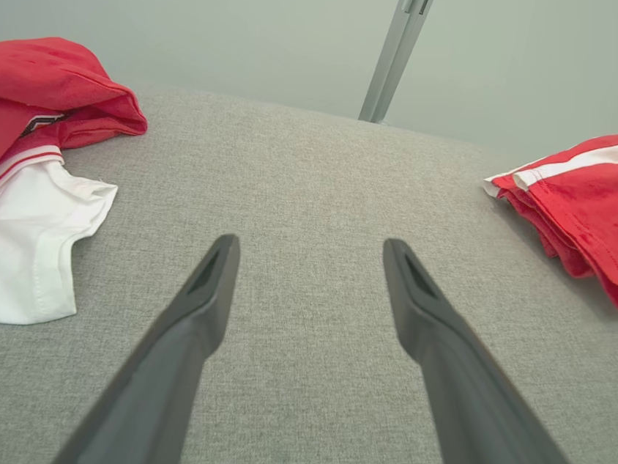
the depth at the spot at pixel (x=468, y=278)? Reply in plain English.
Relative to the camera, the spot at pixel (x=468, y=278) sits at a depth of 265 mm.
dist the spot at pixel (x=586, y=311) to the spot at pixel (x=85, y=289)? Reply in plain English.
Taking depth into account, the spot at pixel (x=586, y=311) and the spot at pixel (x=85, y=289) are 347 mm apart.
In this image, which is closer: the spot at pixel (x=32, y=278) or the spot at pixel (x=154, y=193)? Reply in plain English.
Between the spot at pixel (x=32, y=278) and the spot at pixel (x=154, y=193), the one closer to the camera is the spot at pixel (x=32, y=278).
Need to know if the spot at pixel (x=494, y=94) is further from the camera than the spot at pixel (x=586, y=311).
Yes.
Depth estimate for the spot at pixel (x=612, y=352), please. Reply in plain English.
From the look of it, the spot at pixel (x=612, y=352) is 255 mm from the camera.
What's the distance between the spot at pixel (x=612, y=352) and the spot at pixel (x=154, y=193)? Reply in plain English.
The estimated distance from the spot at pixel (x=154, y=193) to the spot at pixel (x=612, y=352) is 347 mm.
